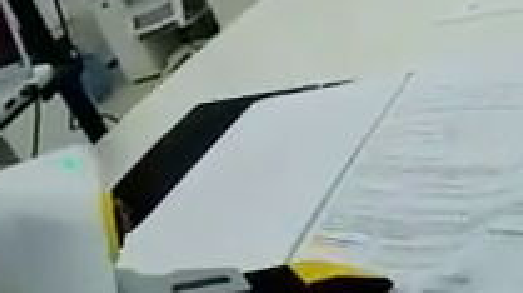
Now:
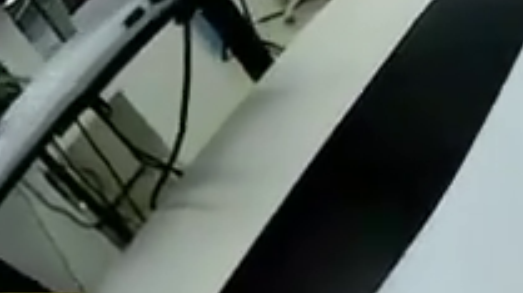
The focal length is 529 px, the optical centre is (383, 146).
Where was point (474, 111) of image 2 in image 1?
[172, 183]
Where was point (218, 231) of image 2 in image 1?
hidden
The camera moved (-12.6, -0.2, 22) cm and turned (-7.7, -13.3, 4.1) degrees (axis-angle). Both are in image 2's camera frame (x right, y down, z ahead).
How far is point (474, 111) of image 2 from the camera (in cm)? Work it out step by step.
Same point in image 1: (172, 183)
Lens distortion: too large to triangulate
Depth ≈ 26.1 cm
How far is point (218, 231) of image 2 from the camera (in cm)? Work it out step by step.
Same point in image 1: hidden, so can't triangulate
Depth ≈ 31.3 cm
